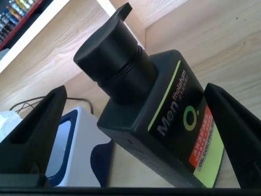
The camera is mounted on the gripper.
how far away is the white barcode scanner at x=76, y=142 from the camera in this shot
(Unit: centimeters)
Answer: 18.9cm
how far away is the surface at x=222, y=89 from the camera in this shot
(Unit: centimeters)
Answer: 10.9cm
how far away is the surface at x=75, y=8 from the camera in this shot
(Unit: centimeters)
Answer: 38.3cm
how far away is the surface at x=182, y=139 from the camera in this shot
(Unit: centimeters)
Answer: 10.2cm
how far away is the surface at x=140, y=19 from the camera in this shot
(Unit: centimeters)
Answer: 40.8cm
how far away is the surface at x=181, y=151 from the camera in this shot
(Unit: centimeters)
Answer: 10.1cm
